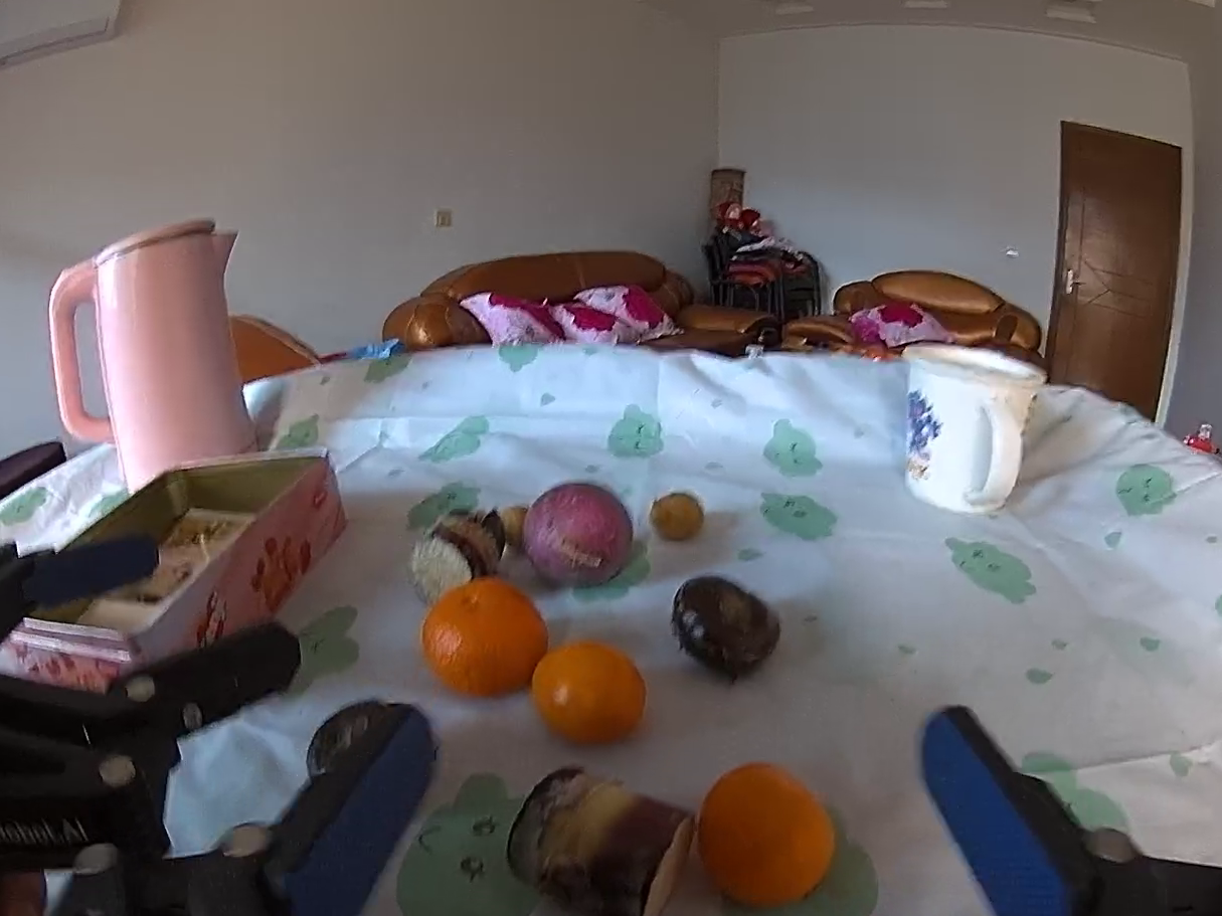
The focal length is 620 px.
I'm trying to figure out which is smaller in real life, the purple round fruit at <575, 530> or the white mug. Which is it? purple round fruit
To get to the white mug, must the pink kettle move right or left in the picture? right
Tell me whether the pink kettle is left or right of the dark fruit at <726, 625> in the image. left
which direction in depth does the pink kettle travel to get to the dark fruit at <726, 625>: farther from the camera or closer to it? closer
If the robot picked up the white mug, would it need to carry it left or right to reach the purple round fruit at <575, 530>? left
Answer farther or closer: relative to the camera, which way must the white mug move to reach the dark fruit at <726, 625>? closer
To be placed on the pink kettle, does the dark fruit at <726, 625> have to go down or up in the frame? up
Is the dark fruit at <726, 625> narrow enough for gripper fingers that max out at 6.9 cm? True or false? True.
